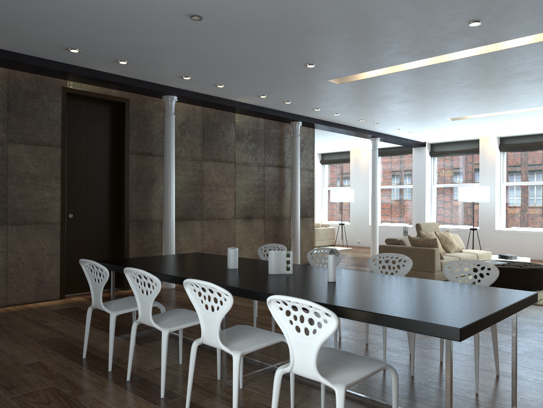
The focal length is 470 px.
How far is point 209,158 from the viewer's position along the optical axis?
8.00 m

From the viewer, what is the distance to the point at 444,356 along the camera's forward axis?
12.9 feet

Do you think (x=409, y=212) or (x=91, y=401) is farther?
(x=409, y=212)

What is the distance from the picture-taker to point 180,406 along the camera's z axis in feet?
9.63

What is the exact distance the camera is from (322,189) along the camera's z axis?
624 inches

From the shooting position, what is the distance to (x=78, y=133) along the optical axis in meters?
6.61

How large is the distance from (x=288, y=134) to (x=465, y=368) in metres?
6.52

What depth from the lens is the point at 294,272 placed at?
371 cm

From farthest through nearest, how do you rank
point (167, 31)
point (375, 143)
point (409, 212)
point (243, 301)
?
point (409, 212)
point (375, 143)
point (243, 301)
point (167, 31)

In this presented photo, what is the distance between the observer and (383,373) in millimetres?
3539

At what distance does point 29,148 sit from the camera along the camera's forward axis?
19.4 ft

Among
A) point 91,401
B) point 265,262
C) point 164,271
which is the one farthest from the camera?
point 265,262

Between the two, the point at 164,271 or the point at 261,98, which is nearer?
the point at 164,271

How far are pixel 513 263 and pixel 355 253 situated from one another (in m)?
5.06

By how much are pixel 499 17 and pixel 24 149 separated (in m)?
5.51

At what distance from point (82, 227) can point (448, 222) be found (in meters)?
9.76

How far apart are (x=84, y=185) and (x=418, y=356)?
499 centimetres

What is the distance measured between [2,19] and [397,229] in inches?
444

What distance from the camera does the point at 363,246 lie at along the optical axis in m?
14.3

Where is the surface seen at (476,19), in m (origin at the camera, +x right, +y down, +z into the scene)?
(1.92, -1.72, 4.38)

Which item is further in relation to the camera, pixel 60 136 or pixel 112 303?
pixel 60 136

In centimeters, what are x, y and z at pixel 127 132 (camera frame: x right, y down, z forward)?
(-212, -104, 688)

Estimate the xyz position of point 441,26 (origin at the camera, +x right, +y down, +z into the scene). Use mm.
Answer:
(1651, -1718, 4555)
